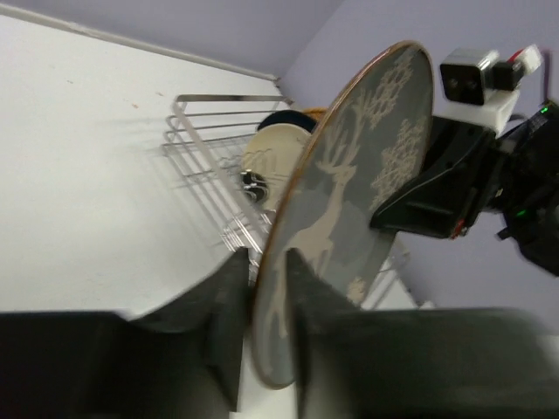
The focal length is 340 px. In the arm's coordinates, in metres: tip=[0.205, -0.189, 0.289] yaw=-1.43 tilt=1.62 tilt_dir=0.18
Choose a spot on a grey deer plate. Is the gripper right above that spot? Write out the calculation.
Grey deer plate: pixel (368, 144)
Going straight down, the gripper lands at: (268, 251)
Error right in the picture ≈ 0.045 m
Error up in the picture ≈ 0.077 m
Picture right, in the arm's axes = (cos(yaw), sin(yaw)) = (cos(-1.43), sin(-1.43)) = (0.140, -0.990)
Picture up, in the arm's axes = (-sin(yaw), cos(yaw)) = (0.990, 0.140)
Move = error right * picture right + error up * picture up = 0.045 * (0.140, -0.990) + 0.077 * (0.990, 0.140) = (0.083, -0.034) m
Goal = tip + move = (0.205, -0.189) + (0.083, -0.034) = (0.288, -0.223) m
Distance to move = sqrt(0.083^2 + (-0.034)^2) = 0.090 m
Lined up (within 0.02 m)? 0.090 >= 0.02, so no
